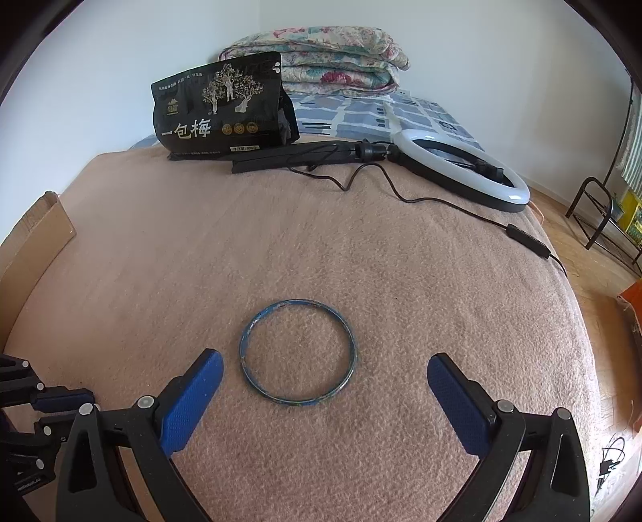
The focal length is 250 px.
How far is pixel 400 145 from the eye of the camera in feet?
1.025

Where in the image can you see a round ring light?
(461, 169)

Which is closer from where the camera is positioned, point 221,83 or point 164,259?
point 164,259

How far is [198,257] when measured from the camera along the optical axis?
191 millimetres

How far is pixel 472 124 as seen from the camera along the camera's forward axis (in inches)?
40.03

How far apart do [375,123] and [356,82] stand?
39.3 cm

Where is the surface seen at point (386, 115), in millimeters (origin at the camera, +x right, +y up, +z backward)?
(184, 477, -586)

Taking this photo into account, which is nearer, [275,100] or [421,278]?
[421,278]

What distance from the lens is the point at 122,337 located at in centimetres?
13.8

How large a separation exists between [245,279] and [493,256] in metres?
0.232

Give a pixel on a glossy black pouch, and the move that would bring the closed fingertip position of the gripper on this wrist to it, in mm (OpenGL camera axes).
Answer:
(220, 108), offset (-139, 269, -126)

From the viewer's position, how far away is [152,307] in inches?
6.20

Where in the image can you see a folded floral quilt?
(321, 56)

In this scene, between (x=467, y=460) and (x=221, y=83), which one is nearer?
(x=467, y=460)

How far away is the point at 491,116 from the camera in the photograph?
3.053ft

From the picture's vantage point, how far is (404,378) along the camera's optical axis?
134 millimetres

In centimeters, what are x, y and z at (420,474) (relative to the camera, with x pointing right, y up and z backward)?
(5.4, -10.6, -9.6)

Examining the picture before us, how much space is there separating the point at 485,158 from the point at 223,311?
52.0 cm

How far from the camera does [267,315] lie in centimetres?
15.9

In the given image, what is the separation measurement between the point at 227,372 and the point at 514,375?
196mm

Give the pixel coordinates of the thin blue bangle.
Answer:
[298, 350]
